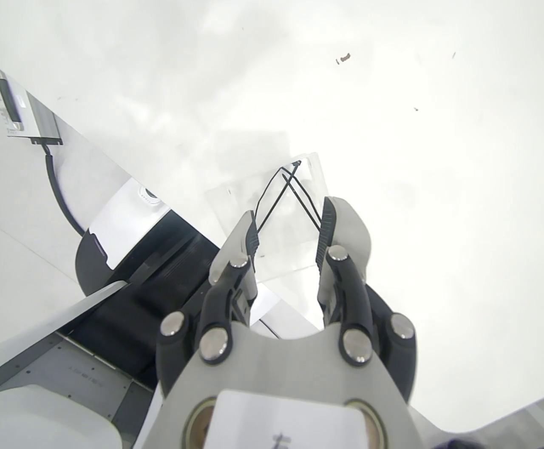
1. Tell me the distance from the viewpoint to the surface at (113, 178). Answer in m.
About 0.823 meters.
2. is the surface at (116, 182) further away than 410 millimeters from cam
Yes.
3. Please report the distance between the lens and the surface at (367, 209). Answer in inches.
About 7.7 inches.
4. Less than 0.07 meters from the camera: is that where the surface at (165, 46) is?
No.
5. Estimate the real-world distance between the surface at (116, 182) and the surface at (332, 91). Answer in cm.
About 103.2 centimeters.
